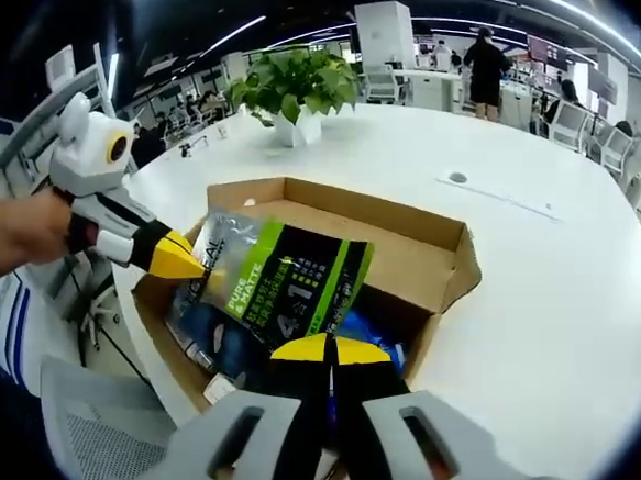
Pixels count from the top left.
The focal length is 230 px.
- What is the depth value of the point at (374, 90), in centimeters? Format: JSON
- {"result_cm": 274}
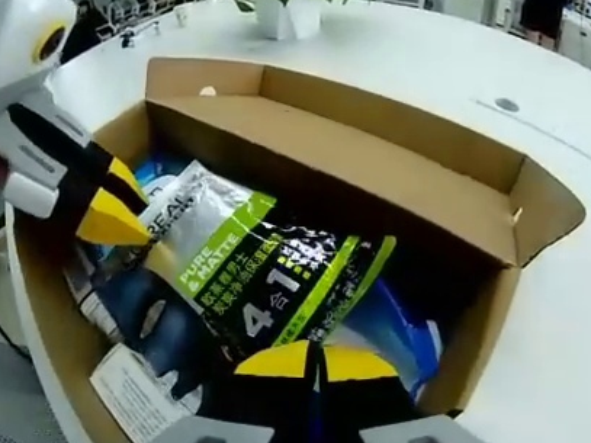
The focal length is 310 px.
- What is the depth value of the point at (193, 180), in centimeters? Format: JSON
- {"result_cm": 20}
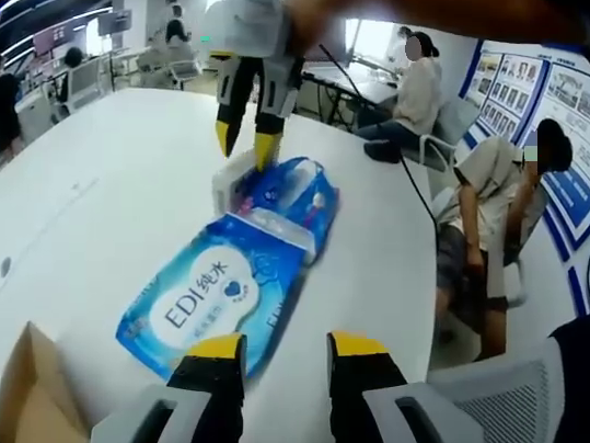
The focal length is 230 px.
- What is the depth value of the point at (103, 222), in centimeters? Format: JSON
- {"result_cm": 24}
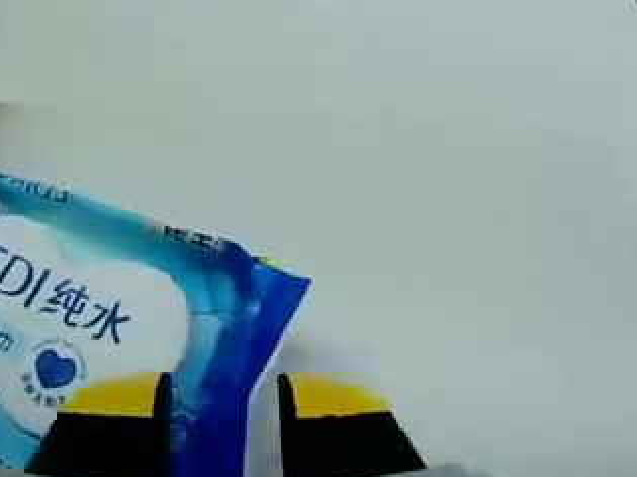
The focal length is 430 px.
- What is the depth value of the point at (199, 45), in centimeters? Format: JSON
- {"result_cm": 27}
